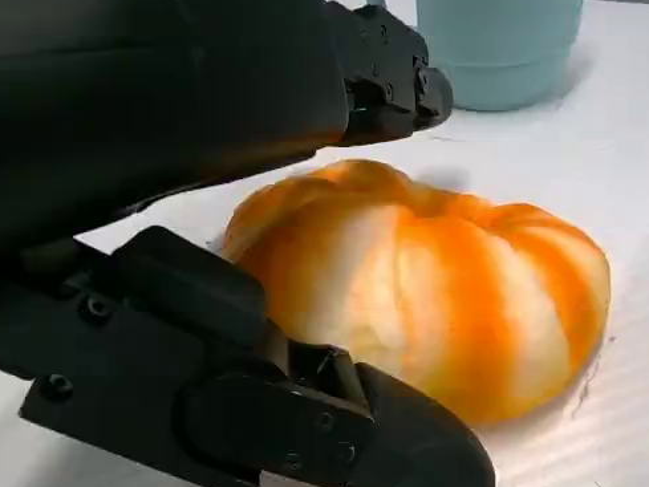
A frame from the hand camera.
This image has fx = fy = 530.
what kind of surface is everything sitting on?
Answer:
a plain white surface
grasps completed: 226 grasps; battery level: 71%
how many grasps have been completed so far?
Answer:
226 grasps have been completed so far.
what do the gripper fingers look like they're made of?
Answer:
black plastic or metal
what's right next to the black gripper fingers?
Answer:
a puffy orange and white striped object
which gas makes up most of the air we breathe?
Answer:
nitrogen
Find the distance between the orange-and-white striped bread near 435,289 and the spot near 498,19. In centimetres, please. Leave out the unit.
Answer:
15.2
